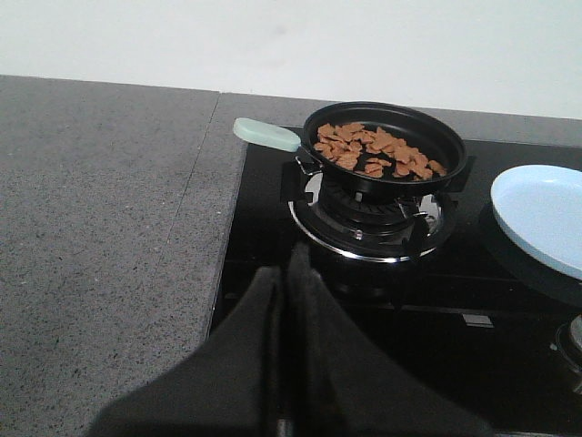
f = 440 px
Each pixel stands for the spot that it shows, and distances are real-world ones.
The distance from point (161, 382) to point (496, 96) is 75 cm.
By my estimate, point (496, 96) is 71 cm from the camera.
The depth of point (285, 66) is 68 cm.
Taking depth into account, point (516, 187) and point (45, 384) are 51 cm apart.
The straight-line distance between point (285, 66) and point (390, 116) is 24 cm.
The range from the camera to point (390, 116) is 51 cm.
